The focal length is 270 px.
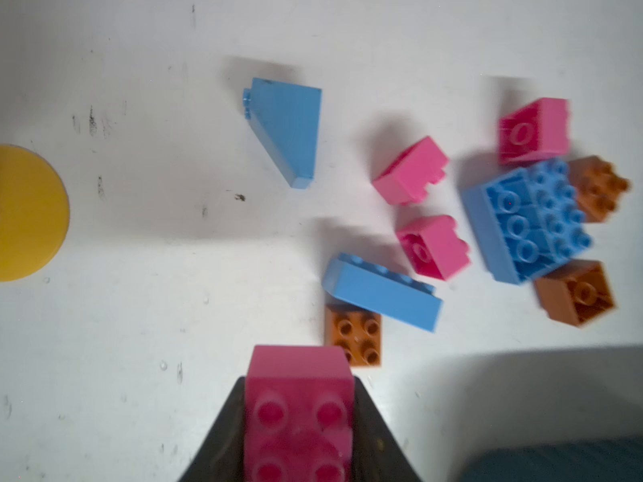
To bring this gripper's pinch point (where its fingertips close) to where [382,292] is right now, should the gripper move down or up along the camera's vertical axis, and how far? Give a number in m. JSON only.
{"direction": "up", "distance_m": 0.022}

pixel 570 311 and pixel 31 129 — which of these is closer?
pixel 31 129

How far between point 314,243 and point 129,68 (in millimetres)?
154

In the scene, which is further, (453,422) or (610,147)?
(610,147)

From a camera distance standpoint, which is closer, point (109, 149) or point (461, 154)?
point (109, 149)

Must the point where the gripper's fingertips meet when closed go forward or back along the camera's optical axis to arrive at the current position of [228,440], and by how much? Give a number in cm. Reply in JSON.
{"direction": "back", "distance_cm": 2.9}

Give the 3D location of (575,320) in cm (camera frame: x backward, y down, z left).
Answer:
(-19.1, 4.7, -16.2)

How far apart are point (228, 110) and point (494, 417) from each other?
0.271 m

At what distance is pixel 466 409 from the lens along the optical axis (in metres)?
0.203

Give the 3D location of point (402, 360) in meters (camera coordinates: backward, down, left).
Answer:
(-0.194, 0.077, -0.054)

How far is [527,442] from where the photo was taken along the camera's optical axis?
0.213 metres

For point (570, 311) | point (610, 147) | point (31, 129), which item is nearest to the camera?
point (31, 129)

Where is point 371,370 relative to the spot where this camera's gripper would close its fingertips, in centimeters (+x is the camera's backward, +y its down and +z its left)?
(-9.5, 3.3, -4.2)

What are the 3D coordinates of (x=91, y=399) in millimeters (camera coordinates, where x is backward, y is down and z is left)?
(-154, 90, 139)

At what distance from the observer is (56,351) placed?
14.9 centimetres

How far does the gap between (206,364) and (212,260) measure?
0.062 m

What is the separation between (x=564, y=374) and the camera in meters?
0.219

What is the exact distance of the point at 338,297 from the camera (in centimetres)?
15.2

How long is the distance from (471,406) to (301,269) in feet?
0.498

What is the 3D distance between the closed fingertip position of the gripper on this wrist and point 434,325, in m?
0.101

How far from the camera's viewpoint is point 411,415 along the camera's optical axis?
0.640ft

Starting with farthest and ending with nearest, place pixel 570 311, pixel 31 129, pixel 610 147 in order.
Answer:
pixel 610 147 → pixel 570 311 → pixel 31 129

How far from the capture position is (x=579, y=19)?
0.219 m

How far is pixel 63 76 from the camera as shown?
0.486 ft

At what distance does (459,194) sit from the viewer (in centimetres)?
20.1

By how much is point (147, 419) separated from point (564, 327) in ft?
0.966

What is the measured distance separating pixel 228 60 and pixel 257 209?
0.092 meters
